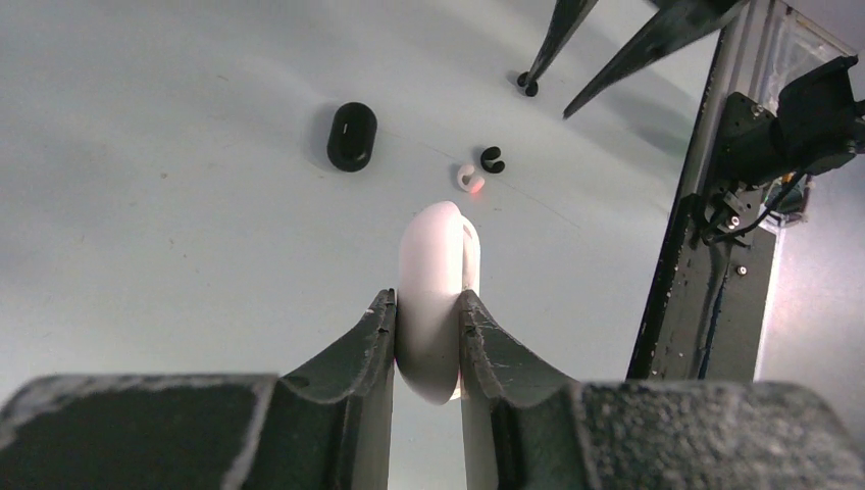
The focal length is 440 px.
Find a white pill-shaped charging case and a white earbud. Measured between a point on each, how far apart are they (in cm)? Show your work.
White pill-shaped charging case: at (440, 245), depth: about 13.7 cm
White earbud: at (469, 181), depth: about 42.7 cm
Difference in the image plane: about 7.0 cm
Depth difference = 42.7 - 13.7 = 29.0 cm
Distance = sqrt(difference in the image plane^2 + depth difference^2) = sqrt(7.0^2 + 29.0^2) = 29.8 cm
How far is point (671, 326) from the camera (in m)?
0.448
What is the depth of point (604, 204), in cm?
46.8
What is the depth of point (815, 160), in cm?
42.3
